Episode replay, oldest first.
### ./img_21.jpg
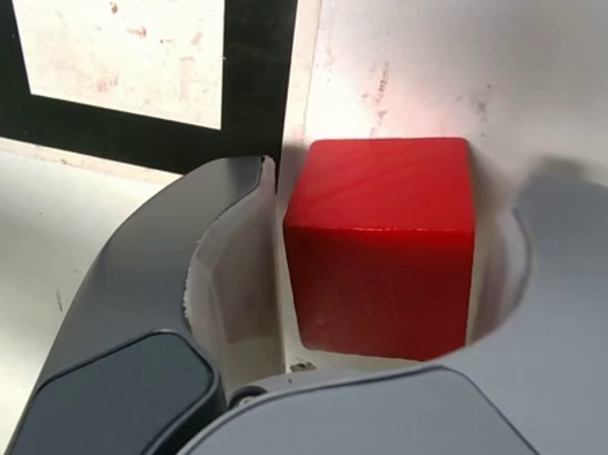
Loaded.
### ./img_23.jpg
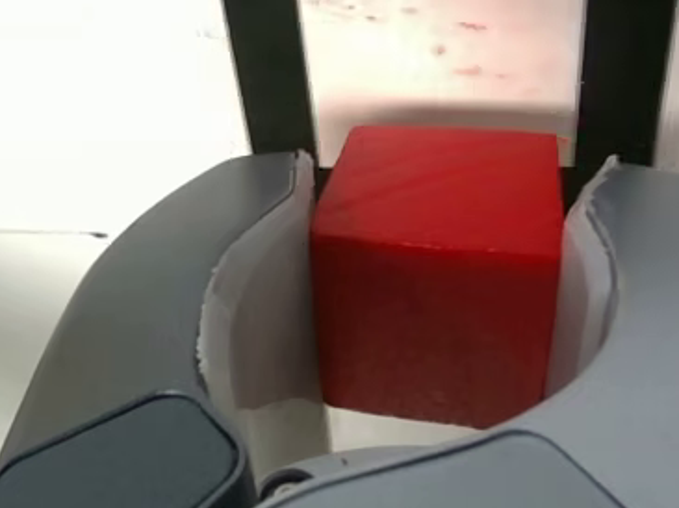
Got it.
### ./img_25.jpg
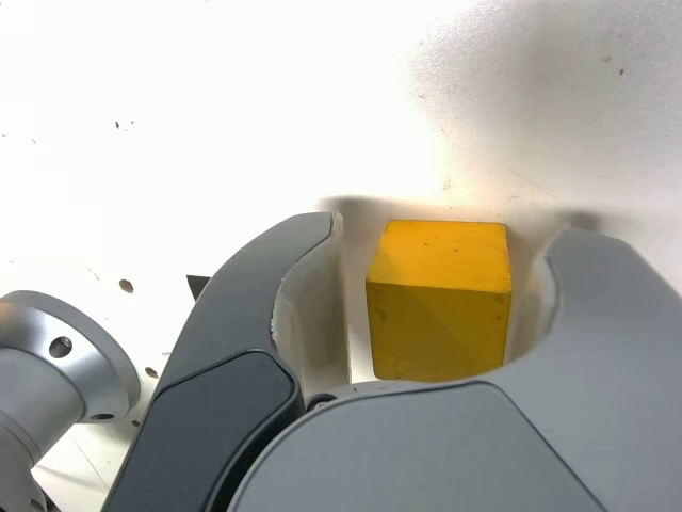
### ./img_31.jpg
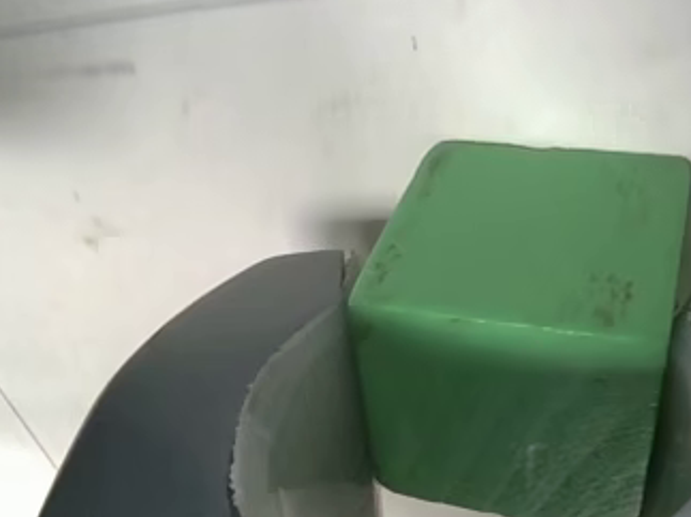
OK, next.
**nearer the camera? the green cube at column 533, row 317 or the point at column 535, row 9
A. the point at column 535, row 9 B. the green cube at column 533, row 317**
B. the green cube at column 533, row 317

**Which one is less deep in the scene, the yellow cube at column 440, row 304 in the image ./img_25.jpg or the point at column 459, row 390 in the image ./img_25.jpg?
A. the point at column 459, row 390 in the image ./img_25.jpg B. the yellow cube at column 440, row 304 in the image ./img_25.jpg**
A. the point at column 459, row 390 in the image ./img_25.jpg

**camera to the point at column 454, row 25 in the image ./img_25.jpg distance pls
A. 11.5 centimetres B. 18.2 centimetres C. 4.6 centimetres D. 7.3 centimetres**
A. 11.5 centimetres

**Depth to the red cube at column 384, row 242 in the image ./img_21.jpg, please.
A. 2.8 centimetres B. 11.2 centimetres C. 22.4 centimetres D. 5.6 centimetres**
B. 11.2 centimetres

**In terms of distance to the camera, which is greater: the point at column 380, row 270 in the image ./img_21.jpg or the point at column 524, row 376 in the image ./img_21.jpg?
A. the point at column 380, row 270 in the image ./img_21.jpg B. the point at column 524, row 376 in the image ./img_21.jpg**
A. the point at column 380, row 270 in the image ./img_21.jpg

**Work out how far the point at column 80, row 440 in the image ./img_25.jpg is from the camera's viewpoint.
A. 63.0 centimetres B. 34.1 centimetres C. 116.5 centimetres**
B. 34.1 centimetres

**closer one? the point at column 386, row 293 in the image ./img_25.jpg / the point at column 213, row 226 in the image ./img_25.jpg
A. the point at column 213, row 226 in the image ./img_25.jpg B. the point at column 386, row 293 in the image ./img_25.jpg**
B. the point at column 386, row 293 in the image ./img_25.jpg

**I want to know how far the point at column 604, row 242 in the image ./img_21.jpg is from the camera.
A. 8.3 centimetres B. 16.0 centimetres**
A. 8.3 centimetres

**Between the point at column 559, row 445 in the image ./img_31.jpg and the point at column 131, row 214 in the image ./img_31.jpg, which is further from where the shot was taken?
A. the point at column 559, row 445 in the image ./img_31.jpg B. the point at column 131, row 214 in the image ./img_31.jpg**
B. the point at column 131, row 214 in the image ./img_31.jpg

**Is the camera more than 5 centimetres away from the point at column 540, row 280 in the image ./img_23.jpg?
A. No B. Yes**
B. Yes

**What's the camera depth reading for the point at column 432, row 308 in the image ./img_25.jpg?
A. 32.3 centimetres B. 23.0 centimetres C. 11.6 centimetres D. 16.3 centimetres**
C. 11.6 centimetres

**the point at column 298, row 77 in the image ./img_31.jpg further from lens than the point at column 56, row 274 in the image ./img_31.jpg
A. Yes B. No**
B. No

